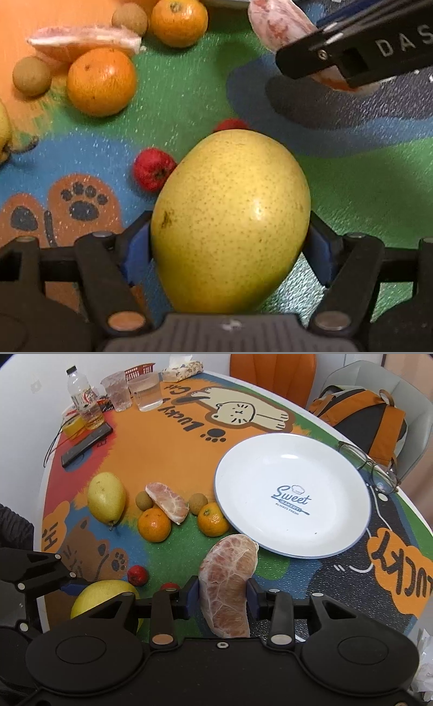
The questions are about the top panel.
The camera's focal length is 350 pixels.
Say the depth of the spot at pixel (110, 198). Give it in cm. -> Approx. 19.7 cm.
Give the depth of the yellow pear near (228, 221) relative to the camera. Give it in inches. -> Approx. 4.3 in.
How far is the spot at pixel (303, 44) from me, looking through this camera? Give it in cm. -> Approx. 15.4 cm.
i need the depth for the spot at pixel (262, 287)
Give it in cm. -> Approx. 11.4 cm.
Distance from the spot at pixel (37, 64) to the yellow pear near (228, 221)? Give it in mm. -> Approx. 172 mm.
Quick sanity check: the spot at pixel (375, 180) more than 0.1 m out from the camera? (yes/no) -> Yes.
